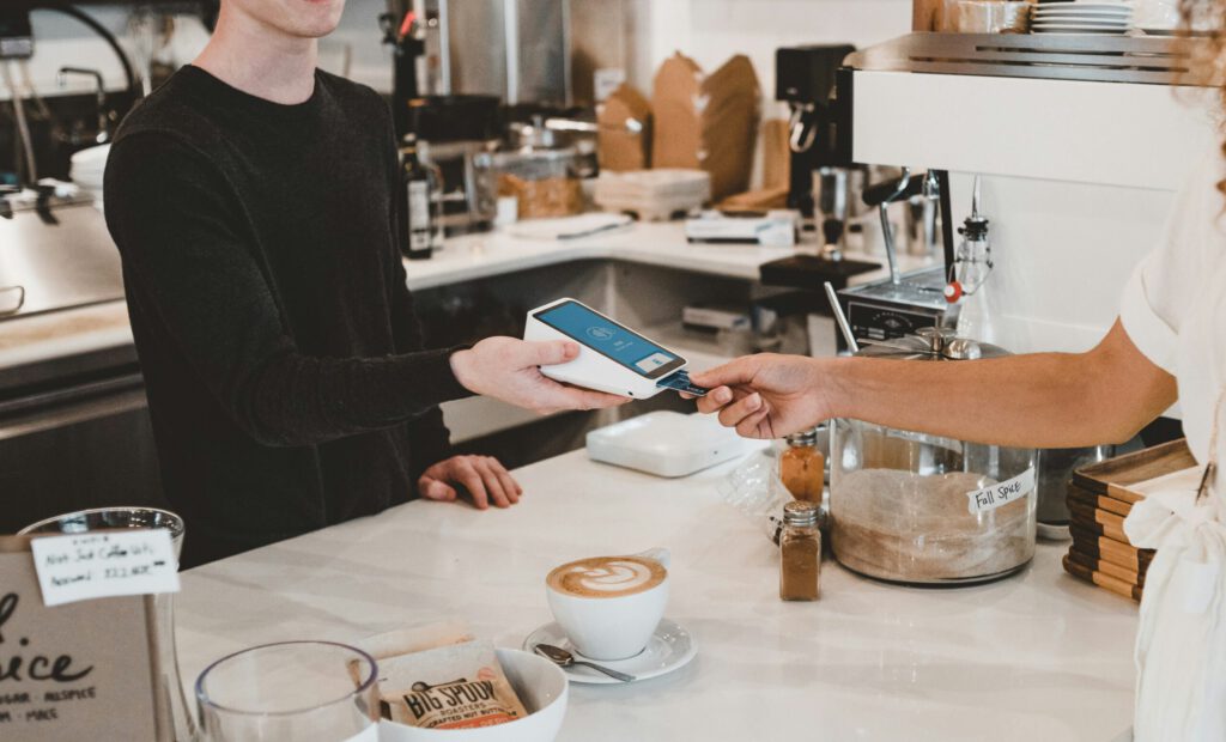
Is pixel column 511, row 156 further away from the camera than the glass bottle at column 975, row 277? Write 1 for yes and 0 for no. 1
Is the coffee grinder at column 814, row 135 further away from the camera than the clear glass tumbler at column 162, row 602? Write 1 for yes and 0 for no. 1
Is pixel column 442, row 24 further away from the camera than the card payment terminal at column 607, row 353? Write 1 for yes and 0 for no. 1
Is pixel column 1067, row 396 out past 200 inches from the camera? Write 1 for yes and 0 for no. 0
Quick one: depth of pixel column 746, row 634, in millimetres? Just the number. 1949
